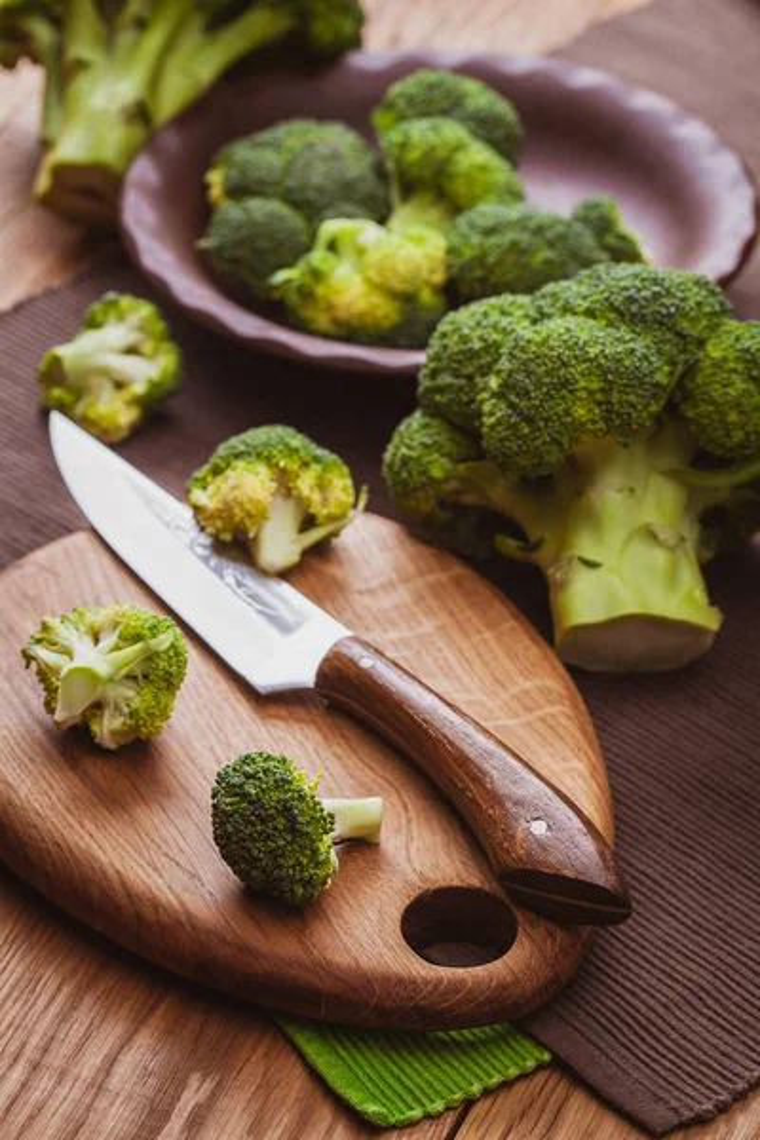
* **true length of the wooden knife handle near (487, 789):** 0.12 metres.
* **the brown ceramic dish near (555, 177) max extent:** 0.25 metres.
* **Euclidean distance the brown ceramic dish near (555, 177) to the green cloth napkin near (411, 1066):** 0.46 metres.
